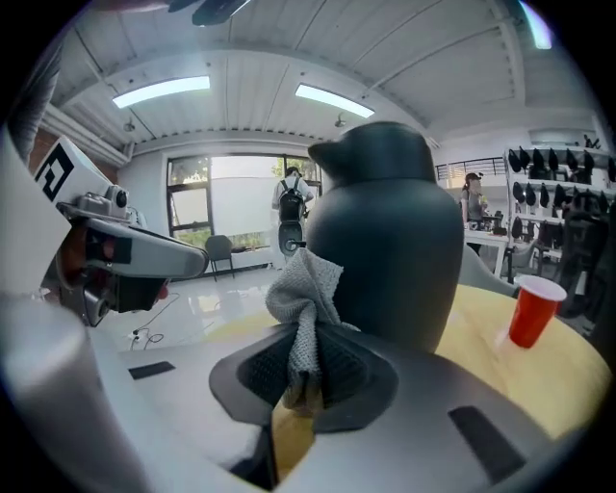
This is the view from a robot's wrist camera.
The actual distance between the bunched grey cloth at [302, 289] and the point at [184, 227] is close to 12.0 feet.
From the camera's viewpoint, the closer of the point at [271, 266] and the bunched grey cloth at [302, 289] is the bunched grey cloth at [302, 289].
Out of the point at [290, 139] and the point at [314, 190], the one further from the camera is the point at [314, 190].
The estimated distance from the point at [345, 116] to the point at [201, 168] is 10.3 feet.
